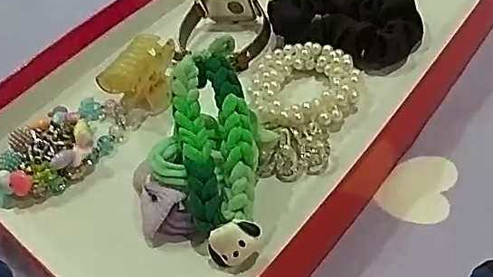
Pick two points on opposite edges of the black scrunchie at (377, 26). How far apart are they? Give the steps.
Real span: about 8.5 cm
Edge pixels: (268, 19), (423, 32)
Span in pixels = sqrt((423 - 268)^2 + (32 - 19)^2) = 156 px
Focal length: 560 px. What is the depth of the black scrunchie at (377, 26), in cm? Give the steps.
Depth = focal length * real span / span in pixels = 560 * 8.5 / 156 = 30.5 cm
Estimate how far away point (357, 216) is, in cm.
20.9
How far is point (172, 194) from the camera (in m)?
0.219
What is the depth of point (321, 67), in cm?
28.1
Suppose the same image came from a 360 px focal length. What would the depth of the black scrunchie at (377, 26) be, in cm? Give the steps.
Depth = focal length * real span / span in pixels = 360 * 8.5 / 156 = 19.6 cm
